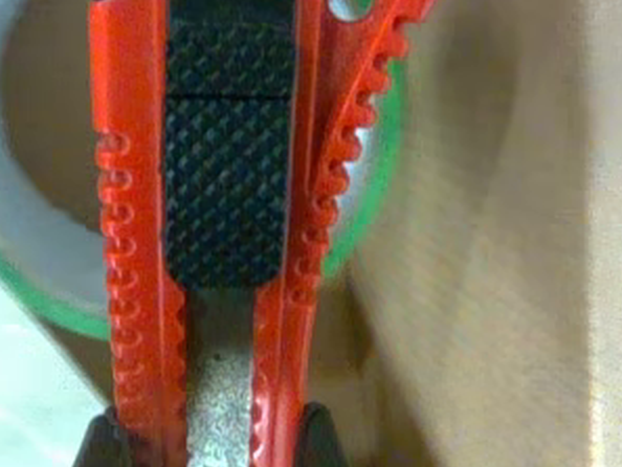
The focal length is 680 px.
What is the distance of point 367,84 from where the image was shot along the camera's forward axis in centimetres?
7.5

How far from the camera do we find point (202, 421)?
0.084 m

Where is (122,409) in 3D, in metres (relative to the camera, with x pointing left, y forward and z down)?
(0.023, 0.082, 0.022)

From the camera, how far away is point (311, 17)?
6.9 centimetres

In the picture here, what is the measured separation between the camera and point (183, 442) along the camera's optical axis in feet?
0.279

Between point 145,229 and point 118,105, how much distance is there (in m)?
0.014

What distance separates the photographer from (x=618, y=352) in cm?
11.7

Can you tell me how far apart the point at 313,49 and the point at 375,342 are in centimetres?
14.0

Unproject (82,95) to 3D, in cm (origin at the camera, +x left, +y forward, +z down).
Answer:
(5.7, 16.1, -3.4)

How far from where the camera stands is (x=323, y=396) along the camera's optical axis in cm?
21.0

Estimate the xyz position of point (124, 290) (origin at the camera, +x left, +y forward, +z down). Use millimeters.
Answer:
(22, 77, 7)

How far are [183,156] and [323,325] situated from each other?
0.138 meters

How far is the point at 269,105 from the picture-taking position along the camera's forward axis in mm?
69

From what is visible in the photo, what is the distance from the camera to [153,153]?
71mm

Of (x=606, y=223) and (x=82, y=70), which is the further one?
(x=82, y=70)

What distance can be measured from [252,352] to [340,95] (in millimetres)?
32

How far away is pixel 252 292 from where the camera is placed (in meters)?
0.078

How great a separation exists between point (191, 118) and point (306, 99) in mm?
13

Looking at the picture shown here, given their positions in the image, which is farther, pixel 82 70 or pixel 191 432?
pixel 82 70

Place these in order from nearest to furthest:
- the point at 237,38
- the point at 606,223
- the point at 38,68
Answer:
the point at 237,38 < the point at 606,223 < the point at 38,68

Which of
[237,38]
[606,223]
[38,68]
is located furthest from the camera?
[38,68]

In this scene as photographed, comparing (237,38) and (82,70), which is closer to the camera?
(237,38)
